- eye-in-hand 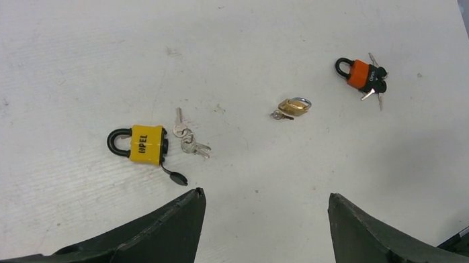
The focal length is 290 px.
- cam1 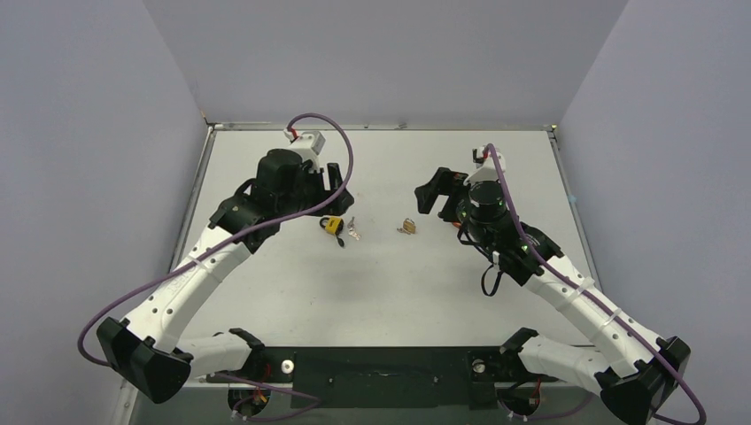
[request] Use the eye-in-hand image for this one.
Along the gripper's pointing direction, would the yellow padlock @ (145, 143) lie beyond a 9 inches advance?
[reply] no
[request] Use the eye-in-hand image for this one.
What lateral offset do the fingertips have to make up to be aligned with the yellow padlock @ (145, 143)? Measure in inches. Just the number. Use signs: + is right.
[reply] -6.0
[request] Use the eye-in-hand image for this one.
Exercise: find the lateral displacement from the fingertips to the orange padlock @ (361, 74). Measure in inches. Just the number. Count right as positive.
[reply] 5.7
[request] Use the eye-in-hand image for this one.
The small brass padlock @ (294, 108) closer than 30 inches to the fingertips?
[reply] yes
